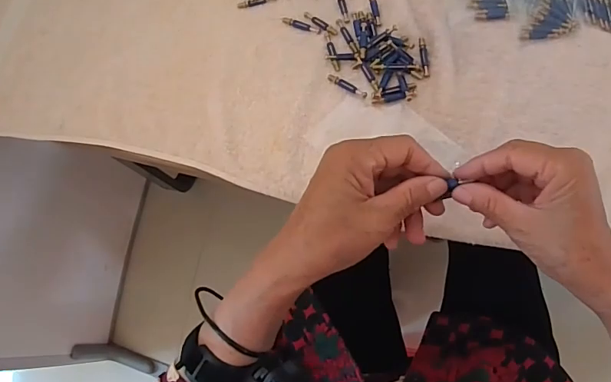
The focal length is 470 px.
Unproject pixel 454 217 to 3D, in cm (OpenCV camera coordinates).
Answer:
(11.9, 2.1, 36.6)

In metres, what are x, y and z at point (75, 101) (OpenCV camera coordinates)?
(-0.254, -0.094, 0.465)

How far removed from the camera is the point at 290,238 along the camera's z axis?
0.292 metres

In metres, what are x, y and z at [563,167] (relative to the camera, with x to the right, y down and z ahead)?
(0.150, -0.014, 0.247)

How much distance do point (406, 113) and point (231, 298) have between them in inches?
8.37

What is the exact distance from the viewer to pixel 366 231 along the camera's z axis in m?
0.281

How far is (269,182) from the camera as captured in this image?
405mm

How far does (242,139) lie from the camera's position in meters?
0.413

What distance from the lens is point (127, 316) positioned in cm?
124.2

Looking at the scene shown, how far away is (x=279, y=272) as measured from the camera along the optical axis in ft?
0.942

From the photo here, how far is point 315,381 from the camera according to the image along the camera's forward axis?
0.511 m

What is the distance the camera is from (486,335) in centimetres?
51.1

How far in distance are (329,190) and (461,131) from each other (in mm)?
160

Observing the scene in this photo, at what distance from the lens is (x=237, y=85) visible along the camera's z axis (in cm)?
43.0
